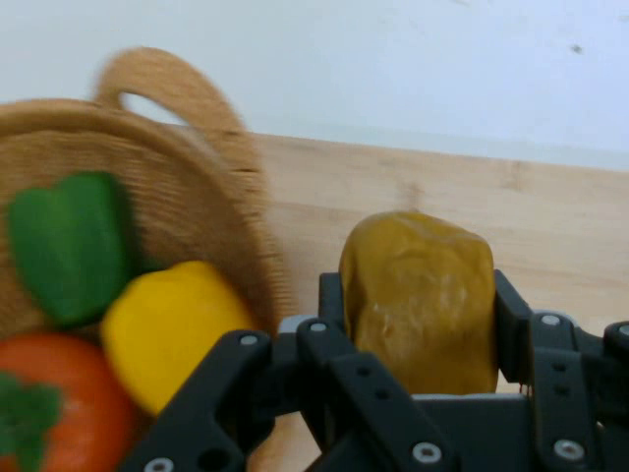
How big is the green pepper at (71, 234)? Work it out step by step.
Real size ≈ 7.3 cm
Edge pixels: (51, 186), (104, 310)
Size in the image = √((104 - 51)² + (310 - 186)²) = 135 px
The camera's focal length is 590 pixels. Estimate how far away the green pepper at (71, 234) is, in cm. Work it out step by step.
Distance from the camera = focal length · real size / size in the image = 590 · 7.3 / 135 = 31.9 cm
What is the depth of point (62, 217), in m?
0.320
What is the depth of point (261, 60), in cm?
42.5
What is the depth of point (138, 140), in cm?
33.6
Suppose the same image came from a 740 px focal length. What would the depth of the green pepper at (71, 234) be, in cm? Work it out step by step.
Distance from the camera = focal length · real size / size in the image = 740 · 7.3 / 135 = 40.0 cm
